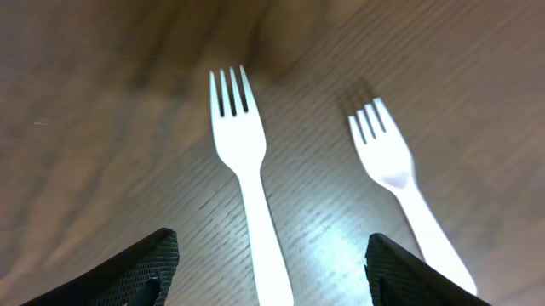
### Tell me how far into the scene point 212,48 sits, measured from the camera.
approximately 5.5 in

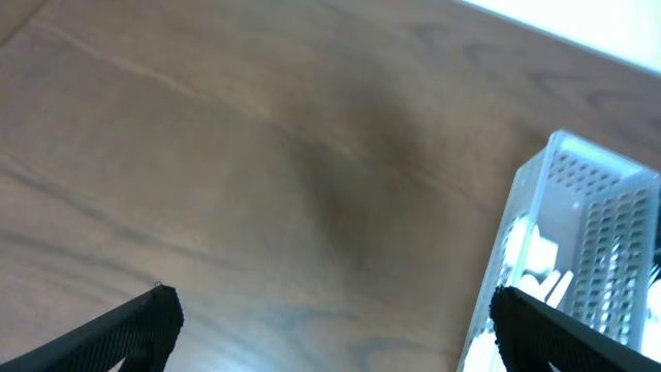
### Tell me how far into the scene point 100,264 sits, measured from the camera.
approximately 14.8 in

